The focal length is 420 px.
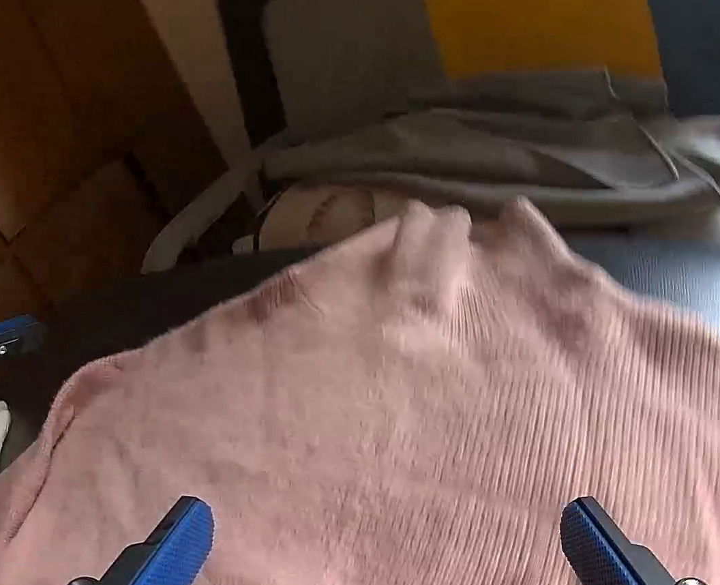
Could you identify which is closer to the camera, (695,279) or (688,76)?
(695,279)

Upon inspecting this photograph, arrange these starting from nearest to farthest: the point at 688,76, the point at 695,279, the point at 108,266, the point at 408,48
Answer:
1. the point at 695,279
2. the point at 688,76
3. the point at 408,48
4. the point at 108,266

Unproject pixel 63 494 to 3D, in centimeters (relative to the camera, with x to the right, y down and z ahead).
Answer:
(-21.3, 12.9, 21.4)

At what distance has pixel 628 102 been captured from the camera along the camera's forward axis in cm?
50.6

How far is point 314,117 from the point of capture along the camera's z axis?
874mm

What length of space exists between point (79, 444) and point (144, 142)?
1.101 metres

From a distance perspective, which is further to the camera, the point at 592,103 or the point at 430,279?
the point at 592,103

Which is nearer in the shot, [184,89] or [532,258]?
[532,258]

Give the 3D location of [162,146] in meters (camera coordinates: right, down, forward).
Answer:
(-0.604, -0.469, 1.140)

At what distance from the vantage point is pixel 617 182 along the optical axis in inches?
16.76

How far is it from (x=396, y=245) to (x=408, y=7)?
0.645 metres

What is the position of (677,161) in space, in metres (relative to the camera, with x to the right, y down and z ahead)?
(0.386, -0.186, 0.396)

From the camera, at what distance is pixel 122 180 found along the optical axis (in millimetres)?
1025

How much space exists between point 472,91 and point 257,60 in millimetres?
579

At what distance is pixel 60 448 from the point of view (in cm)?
25.7

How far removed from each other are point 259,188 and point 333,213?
275mm

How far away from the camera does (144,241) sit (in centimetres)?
107.5

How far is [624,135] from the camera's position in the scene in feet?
1.579

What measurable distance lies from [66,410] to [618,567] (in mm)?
372

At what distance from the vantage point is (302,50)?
2.663ft

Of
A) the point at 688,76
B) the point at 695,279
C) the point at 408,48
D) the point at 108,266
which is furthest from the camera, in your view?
the point at 108,266

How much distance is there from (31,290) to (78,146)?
39.9 cm

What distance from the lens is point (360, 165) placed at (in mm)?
643
